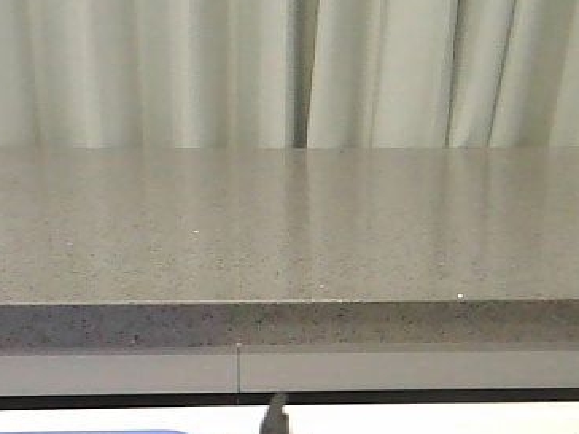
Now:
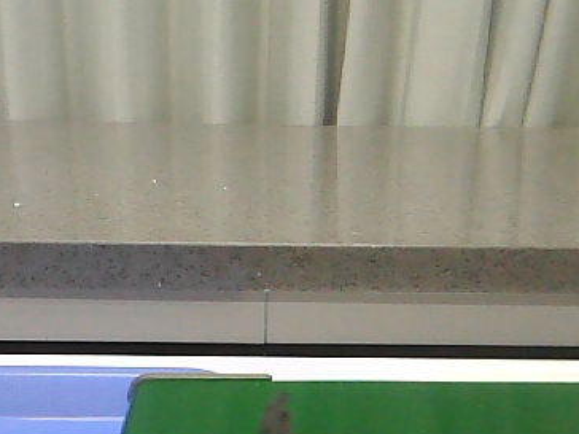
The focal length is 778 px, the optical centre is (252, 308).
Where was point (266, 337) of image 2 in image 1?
[239, 386]
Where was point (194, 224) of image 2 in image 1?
[167, 278]
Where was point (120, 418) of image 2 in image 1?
out of view
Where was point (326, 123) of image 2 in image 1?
[297, 144]
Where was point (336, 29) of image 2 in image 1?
[304, 55]
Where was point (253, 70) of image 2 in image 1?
[223, 97]
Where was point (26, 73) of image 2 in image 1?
out of view
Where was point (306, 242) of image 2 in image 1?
[275, 297]
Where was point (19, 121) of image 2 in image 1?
out of view
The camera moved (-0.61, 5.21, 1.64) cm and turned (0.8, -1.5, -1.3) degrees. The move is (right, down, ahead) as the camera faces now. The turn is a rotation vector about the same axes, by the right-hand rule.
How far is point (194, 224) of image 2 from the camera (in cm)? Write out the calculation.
In image 1: (167, 278)
Lens distortion: small
Without the rotation = (167, 278) rotated by (-0.8, 1.5, 1.3) degrees = (188, 287)
Parallax in y = 287 − 224 = 63 px
Pixels from centre = 287 − 308 = -21 px
Depth = (focal length × move down − pixels from centre × move ahead) / parallax = (778 × 5.21 − (-21) × 1.64) / 63 = (4053.38 − (-34.44)) / 63 = 4087.82 / 63 = 64.9 cm
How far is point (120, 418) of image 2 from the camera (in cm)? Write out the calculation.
In image 1: out of view, so can't triangulate
Depth by eye ≈ 52.2 cm
